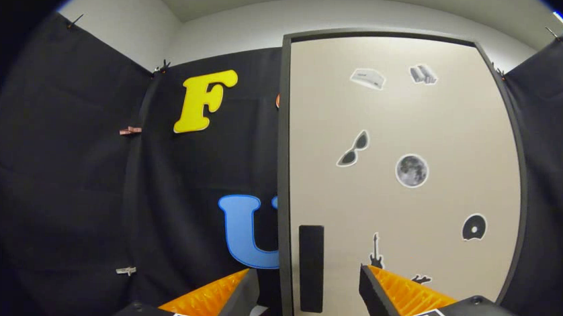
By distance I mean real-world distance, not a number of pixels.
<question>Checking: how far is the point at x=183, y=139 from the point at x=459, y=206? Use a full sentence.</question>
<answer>The point at x=183, y=139 and the point at x=459, y=206 sit about 95.0 centimeters from each other.</answer>
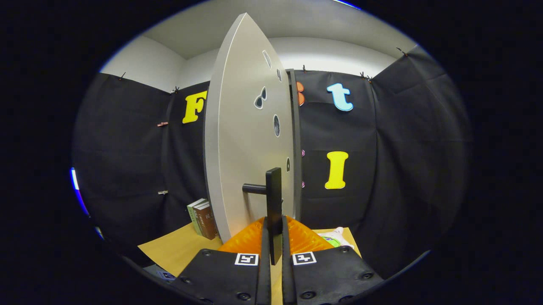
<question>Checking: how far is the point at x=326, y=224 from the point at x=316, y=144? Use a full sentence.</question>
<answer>The point at x=326, y=224 and the point at x=316, y=144 sit about 68.4 centimeters from each other.</answer>
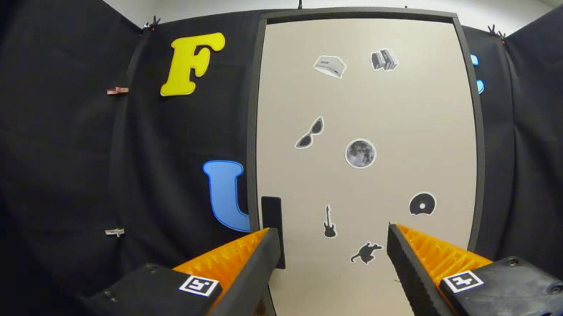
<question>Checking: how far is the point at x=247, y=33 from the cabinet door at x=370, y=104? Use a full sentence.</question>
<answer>The point at x=247, y=33 and the cabinet door at x=370, y=104 sit about 79.1 centimeters from each other.</answer>
